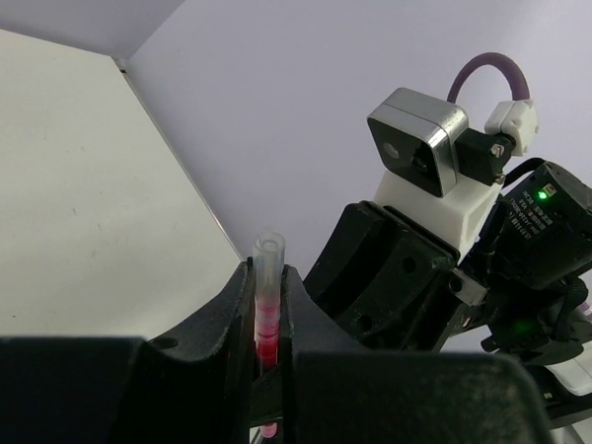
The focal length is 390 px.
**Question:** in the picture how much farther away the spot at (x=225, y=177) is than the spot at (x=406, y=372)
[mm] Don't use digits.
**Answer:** seven hundred eighty-two millimetres

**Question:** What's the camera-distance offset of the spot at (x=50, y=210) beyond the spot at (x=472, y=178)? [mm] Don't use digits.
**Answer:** two hundred eighty-nine millimetres

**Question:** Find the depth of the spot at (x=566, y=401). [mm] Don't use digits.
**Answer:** four hundred thirty millimetres

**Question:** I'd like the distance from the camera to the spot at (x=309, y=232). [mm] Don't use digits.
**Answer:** seven hundred ninety-two millimetres

